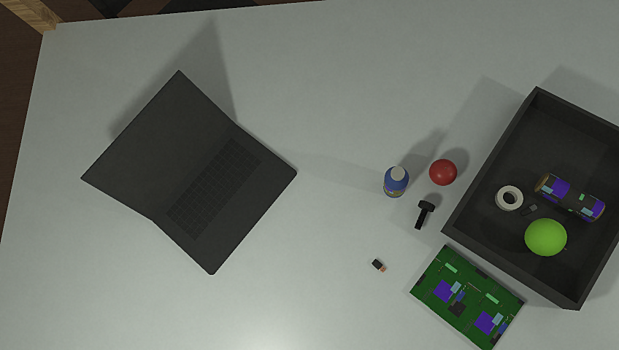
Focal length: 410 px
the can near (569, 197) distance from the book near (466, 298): 316 mm
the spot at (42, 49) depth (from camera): 1291 mm
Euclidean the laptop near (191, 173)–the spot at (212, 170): 58 mm
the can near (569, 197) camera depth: 905 mm
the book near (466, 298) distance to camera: 920 mm
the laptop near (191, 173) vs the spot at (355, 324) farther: the laptop near (191, 173)
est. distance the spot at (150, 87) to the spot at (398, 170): 765 mm
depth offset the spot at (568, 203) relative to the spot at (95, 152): -259 mm
